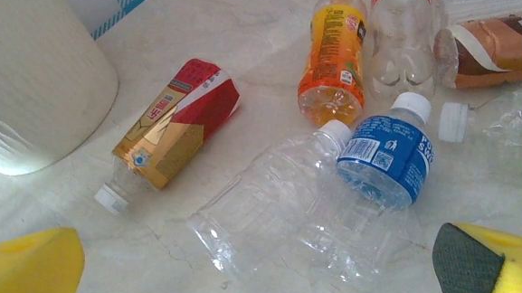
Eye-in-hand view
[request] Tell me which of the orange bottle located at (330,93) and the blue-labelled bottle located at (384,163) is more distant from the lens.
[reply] the orange bottle
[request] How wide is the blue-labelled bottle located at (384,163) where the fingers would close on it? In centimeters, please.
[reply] 5.9 cm
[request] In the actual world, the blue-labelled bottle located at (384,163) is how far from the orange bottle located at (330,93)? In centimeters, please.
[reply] 9.2 cm
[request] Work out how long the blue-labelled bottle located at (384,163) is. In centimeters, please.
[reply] 9.7 cm
